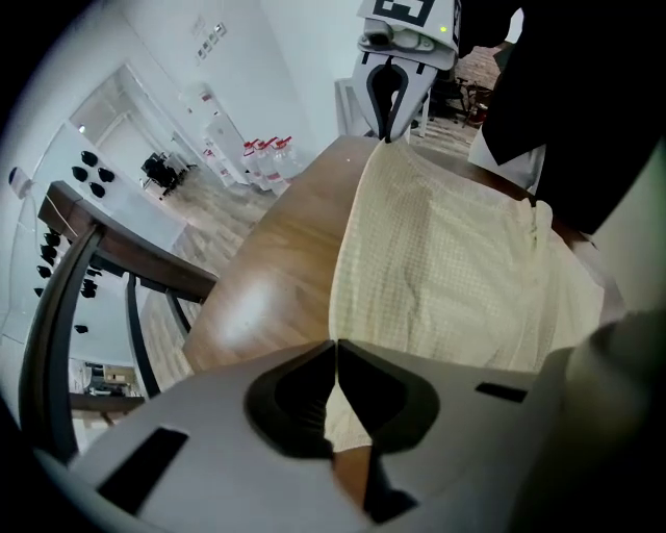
(1) The spot at column 437, row 245 is how far from the spot at column 388, row 367? Answer in centimeters. Return JSON.
Solution: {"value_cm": 16.9}
(2) Say whether the spot at column 329, row 203 is located less than 30 cm from the camera that shot this. Return JSON.
Solution: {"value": true}
(3) The spot at column 231, row 286 and the spot at column 437, row 245: which is further from the camera? Return JSON.
Solution: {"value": "spot at column 231, row 286"}
(4) What distance separates the spot at column 231, row 286 from the spot at column 426, row 197? Answer in centimeters. Return JSON.
Solution: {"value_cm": 33.3}
(5) Tell me how far into the scene the spot at column 452, row 193 sits, measured from the camera. Answer in centimeters. Return JSON.
Solution: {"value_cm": 19.1}
